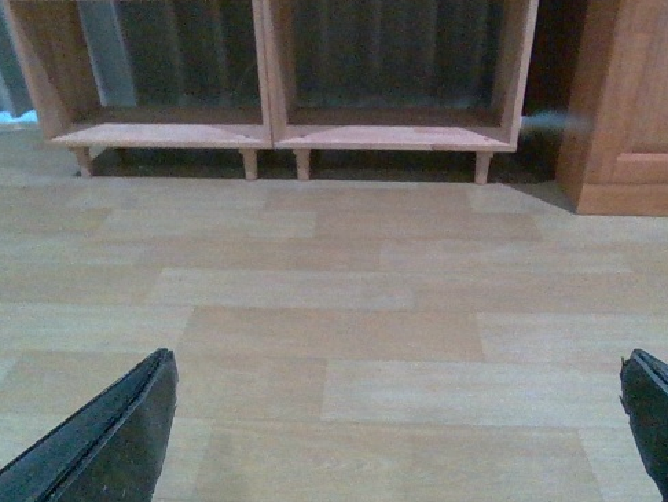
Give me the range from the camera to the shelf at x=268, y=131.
1.374 metres.
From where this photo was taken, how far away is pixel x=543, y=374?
0.816 metres.
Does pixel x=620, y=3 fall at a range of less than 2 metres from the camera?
Yes.
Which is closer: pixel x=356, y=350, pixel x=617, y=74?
Pixel x=356, y=350.
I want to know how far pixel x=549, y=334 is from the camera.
0.889 metres.
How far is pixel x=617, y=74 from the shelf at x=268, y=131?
0.793 metres.
